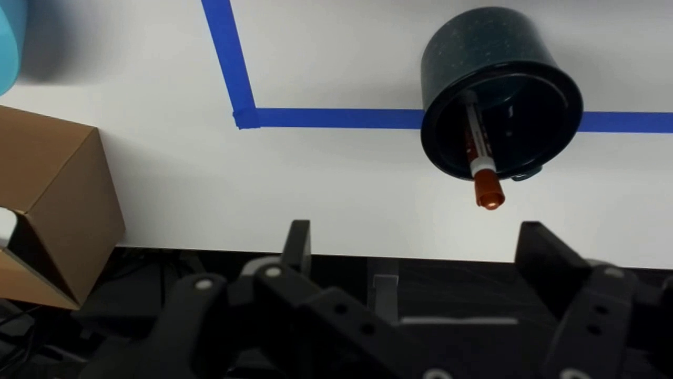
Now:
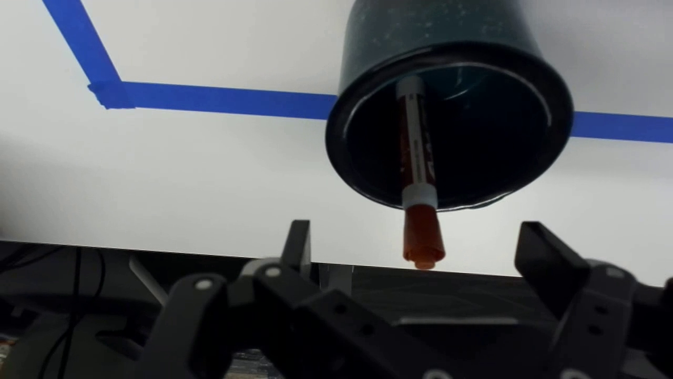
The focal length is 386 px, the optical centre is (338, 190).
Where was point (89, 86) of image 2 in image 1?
[233, 113]
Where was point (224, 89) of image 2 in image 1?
[328, 110]
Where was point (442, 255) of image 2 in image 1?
[503, 199]
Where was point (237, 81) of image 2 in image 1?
[339, 103]
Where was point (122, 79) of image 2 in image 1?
[256, 106]
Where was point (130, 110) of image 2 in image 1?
[257, 129]
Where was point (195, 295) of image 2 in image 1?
on the gripper
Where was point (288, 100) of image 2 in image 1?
[374, 115]
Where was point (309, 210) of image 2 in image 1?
[380, 206]
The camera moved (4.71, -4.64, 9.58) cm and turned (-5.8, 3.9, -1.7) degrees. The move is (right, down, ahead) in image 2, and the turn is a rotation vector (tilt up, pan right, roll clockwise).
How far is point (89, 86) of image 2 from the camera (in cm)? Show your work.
Match in image 1: (233, 113)
Lens distortion: small
Corrected for the turn = (233, 113) rotated by (5.8, -3.9, 1.7) degrees = (204, 66)
Shift in x = 204 - 89 = 115 px
Pixels from centre = 204 - 338 = -134 px
Depth = (focal length * move right - pixels from centre * move ahead) / shift = (386 * 4.71 - (-134) * 9.58) / 115 = (1818.06 - (-1283.72)) / 115 = 3101.78 / 115 = 27.0 cm
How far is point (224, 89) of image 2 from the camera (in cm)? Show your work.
Match in image 1: (328, 110)
Lens distortion: small
Corrected for the turn = (328, 110) rotated by (5.8, -3.9, 1.7) degrees = (304, 67)
Shift in x = 304 - 224 = 80 px
Pixels from centre = 304 - 338 = -34 px
Depth = (focal length * move right - pixels from centre * move ahead) / shift = (386 * 4.71 - (-34) * 9.58) / 80 = (1818.06 - (-325.72)) / 80 = 2143.78 / 80 = 26.8 cm
